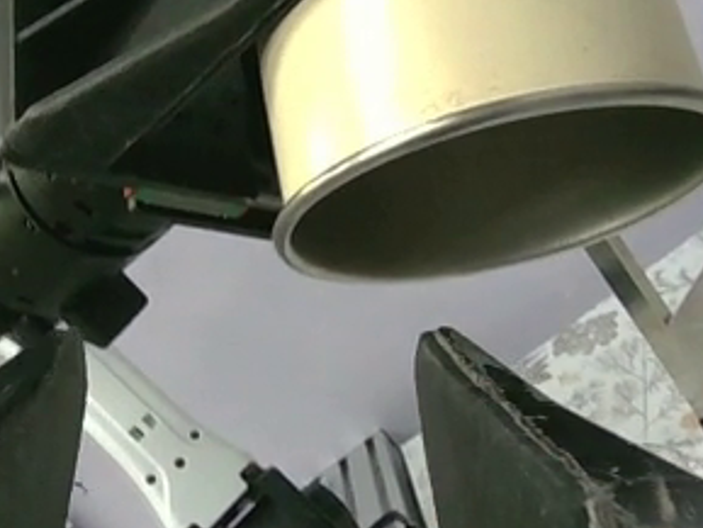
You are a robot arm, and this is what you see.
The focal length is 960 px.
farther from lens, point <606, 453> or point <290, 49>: point <290, 49>
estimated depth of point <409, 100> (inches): 5.2
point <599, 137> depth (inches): 7.0
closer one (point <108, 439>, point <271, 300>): point <108, 439>
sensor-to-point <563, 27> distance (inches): 5.2
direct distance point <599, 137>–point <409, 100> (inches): 2.3
